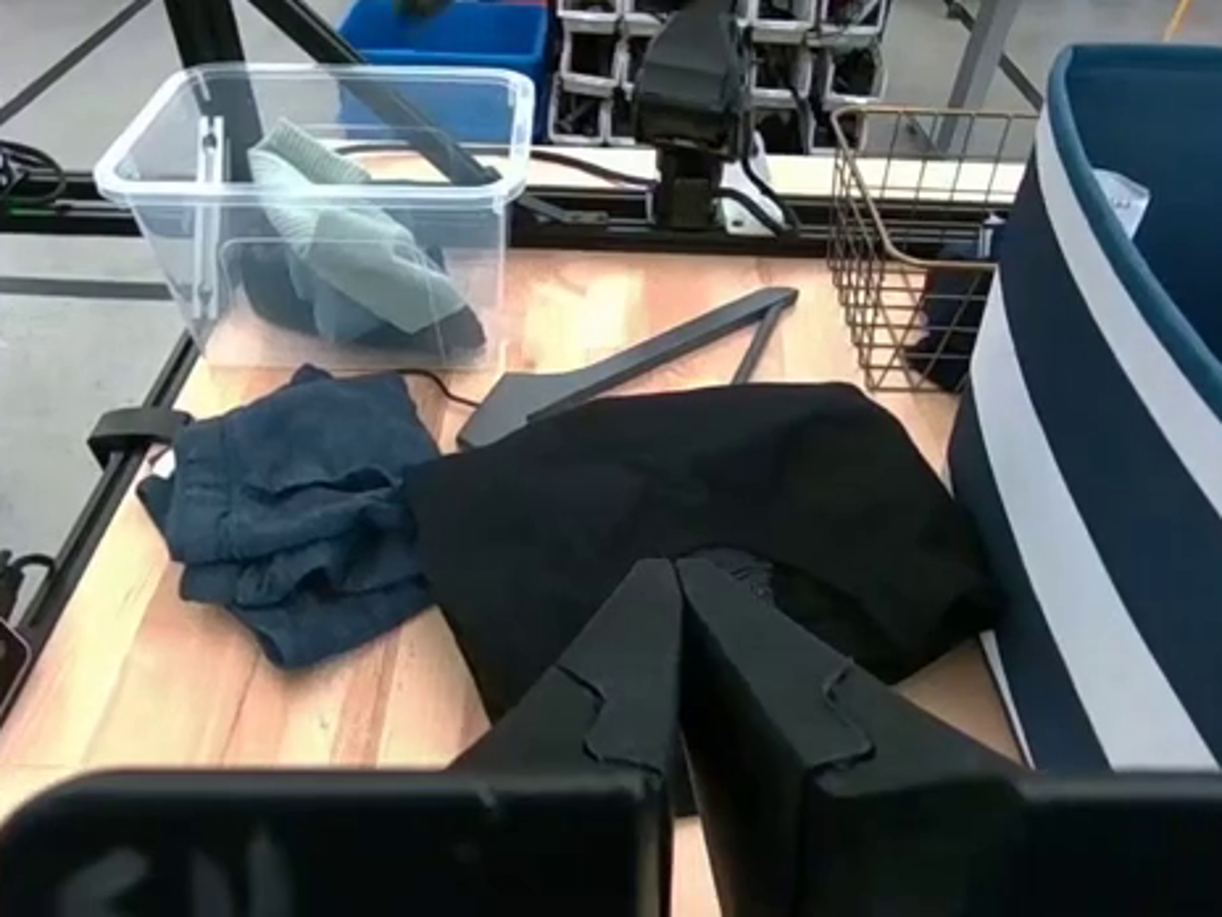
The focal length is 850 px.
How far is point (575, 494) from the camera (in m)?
0.442
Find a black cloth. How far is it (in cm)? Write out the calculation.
Location: (772, 470)
Opposite edges: (424, 569), (967, 519)
Size in the image = sqrt((967 - 424)^2 + (569 - 519)^2) = 545 px
Actual size: about 27.6 cm
Distance from the camera = focal length * actual size / size in the image = 850 * 27.6 / 545 = 43.0 cm
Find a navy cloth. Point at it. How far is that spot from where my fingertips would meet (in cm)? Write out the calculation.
Where the fingertips would meet: pixel (669, 593), depth: about 10.9 cm
Navy cloth: pixel (280, 512), depth: about 45.3 cm
Forward = object depth - fingertip depth = 45.3 - 10.9 = 34.4 cm
Right of the fingertips: about -17.4 cm
Down from the fingertips: about 1.5 cm
Straight-line distance = sqrt(forward^2 + right^2 + down^2) = sqrt(34.4^2 + (-17.4)^2 + 1.5^2) = 38.6 cm
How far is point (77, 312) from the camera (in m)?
2.032
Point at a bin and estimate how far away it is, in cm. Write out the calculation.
Location: (327, 246)
Opposite edges: (131, 211), (505, 222)
Size in the image = sqrt((505 - 131)^2 + (222 - 211)^2) = 374 px
Actual size: about 22.4 cm
Distance from the camera = focal length * actual size / size in the image = 850 * 22.4 / 374 = 50.9 cm
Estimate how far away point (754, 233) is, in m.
0.722
